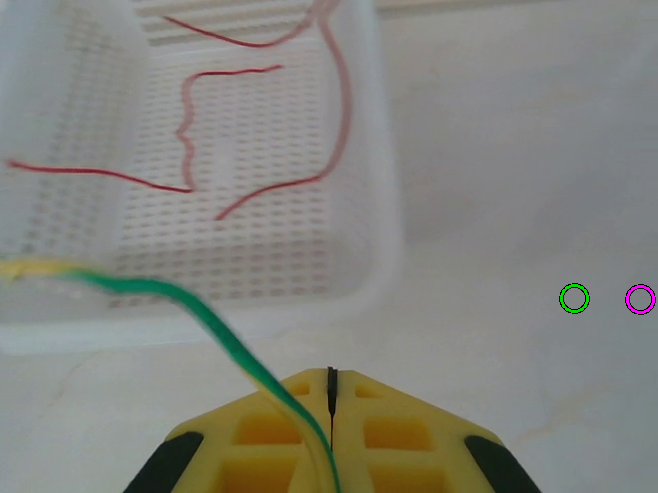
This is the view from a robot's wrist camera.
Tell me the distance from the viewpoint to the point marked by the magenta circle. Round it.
roughly 0.28 metres
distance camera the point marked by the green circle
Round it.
roughly 0.28 metres
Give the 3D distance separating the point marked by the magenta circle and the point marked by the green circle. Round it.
roughly 0.04 metres
